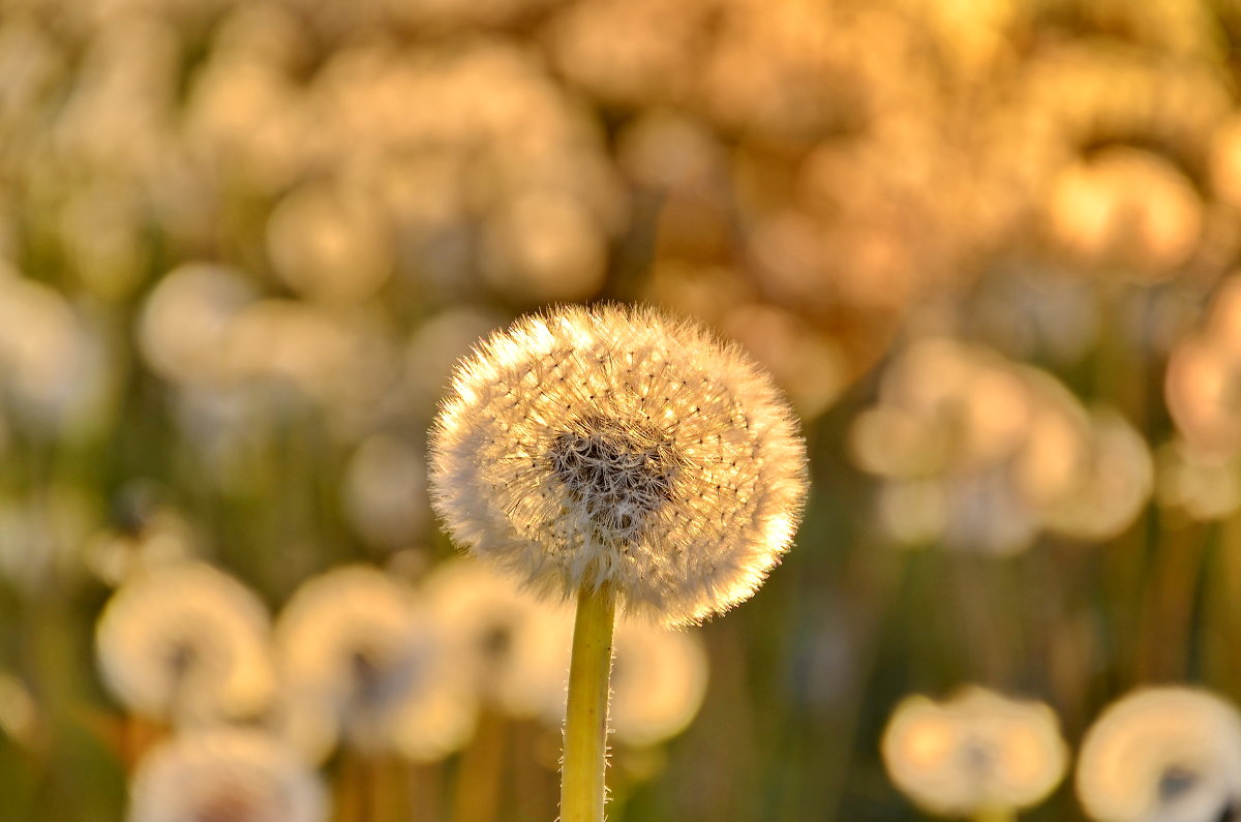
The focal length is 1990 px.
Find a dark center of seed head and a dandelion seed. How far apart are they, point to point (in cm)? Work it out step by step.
Dark center of seed head: pixel (613, 475), depth ~ 23.8 cm
Dandelion seed: pixel (618, 459), depth ~ 23.9 cm
Offset in the image plane ~ 0.2 cm
Depth offset = 23.9 - 23.8 = 0.1 cm
Distance = sqrt(offset in the image plane**2 + depth offset**2) = sqrt(0.2**2 + 0.1**2) = 0.2 cm
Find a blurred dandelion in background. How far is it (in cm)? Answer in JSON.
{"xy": [367, 671], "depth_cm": 40.7}
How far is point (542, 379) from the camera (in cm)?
24.3
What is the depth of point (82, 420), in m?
0.559
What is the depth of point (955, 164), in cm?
52.9
